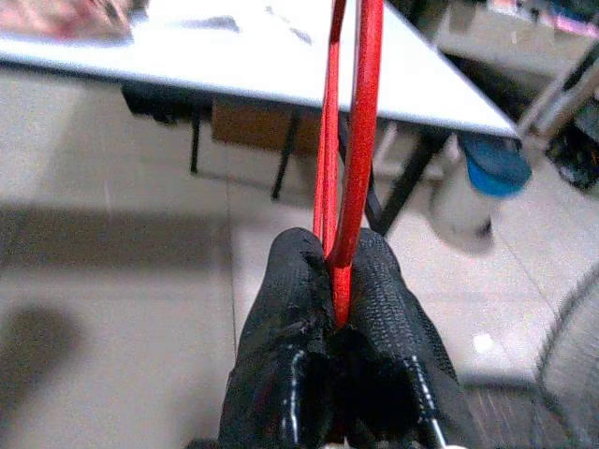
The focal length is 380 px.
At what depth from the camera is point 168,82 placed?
1.082 feet

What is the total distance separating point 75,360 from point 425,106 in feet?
2.809

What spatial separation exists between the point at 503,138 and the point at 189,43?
1.216 ft

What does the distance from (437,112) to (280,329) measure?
43.3cm

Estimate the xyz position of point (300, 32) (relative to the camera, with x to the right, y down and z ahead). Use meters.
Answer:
(0.005, -0.228, 0.452)

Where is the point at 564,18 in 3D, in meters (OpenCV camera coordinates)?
(0.777, -0.593, 1.090)

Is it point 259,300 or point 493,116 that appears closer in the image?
point 259,300

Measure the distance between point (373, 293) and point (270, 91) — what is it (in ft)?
1.061

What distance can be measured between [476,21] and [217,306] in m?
1.021

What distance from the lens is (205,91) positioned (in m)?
0.339

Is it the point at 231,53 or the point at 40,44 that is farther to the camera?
the point at 231,53

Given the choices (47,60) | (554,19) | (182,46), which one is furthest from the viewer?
(554,19)

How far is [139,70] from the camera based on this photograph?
0.328 metres

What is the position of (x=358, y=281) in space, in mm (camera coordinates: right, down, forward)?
(11, 10, 67)

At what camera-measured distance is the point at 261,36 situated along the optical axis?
42.1cm

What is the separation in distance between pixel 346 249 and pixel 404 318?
0.015 metres

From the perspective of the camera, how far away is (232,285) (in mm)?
1023

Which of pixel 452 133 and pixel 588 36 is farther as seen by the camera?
pixel 588 36

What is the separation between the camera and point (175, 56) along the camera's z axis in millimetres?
361

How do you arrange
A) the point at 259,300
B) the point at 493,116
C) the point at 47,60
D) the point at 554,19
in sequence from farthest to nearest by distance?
the point at 554,19 → the point at 493,116 → the point at 47,60 → the point at 259,300

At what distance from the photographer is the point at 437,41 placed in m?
1.040

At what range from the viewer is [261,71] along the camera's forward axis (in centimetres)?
37.5

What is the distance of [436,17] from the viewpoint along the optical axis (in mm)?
1016
